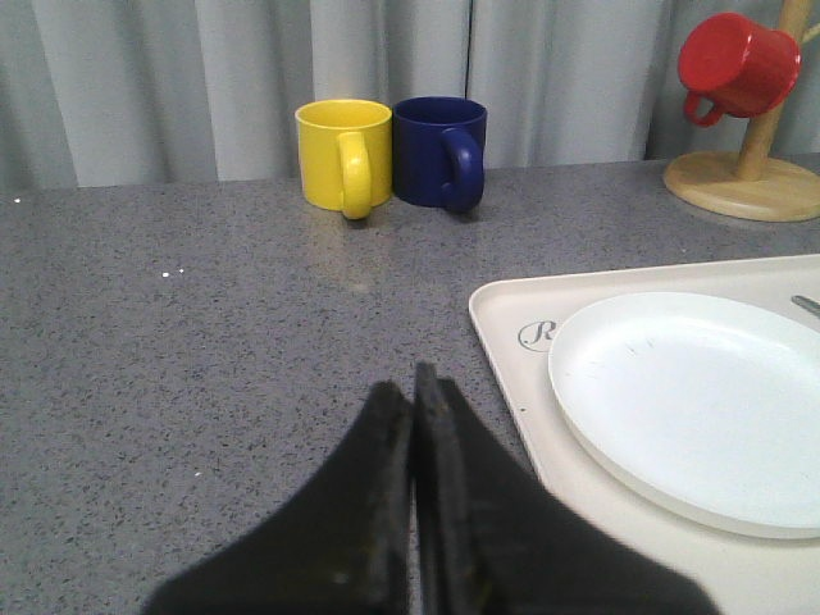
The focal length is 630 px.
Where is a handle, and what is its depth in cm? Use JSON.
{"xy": [356, 180], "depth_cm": 52.1}
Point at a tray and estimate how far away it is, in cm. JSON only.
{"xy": [752, 575], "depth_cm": 27.5}
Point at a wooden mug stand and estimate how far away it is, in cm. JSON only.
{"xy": [747, 185], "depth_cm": 60.6}
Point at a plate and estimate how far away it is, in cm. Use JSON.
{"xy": [687, 391], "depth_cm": 37.1}
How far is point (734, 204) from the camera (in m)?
0.571
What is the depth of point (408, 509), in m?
0.093
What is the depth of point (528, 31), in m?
0.619
